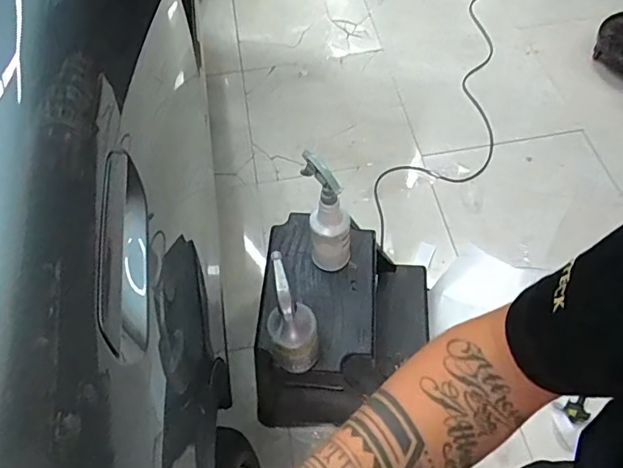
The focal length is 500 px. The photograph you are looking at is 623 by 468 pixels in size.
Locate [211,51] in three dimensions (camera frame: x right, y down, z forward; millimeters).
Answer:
(-455, -831, 2280)

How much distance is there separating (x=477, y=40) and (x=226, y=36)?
115.1 cm

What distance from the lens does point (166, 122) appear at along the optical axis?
1.685 metres

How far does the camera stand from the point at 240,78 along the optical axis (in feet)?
7.338

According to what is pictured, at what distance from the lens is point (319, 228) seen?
1038 millimetres

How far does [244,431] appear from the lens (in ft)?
4.722

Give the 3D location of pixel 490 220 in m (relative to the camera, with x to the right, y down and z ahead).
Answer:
(0.630, -0.047, 1.760)

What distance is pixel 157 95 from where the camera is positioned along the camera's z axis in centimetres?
166.0

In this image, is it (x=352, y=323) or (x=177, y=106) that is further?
(x=177, y=106)

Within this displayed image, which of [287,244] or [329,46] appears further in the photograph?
[329,46]

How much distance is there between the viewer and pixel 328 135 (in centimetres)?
201.2

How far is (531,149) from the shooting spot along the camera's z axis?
193.1cm

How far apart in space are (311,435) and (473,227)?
880 mm

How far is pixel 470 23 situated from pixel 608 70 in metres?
0.628

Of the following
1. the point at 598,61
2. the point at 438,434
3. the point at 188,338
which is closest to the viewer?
the point at 438,434

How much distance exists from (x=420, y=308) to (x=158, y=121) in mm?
1028

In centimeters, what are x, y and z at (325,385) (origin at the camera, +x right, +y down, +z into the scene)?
(3.1, 33.6, 111.4)

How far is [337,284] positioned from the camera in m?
1.152

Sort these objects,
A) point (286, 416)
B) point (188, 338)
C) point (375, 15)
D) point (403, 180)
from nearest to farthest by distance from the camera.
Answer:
point (188, 338) < point (286, 416) < point (403, 180) < point (375, 15)

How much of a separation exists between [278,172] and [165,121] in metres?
0.490

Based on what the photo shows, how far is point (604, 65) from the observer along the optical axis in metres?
2.148

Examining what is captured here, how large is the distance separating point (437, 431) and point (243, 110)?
1912 mm
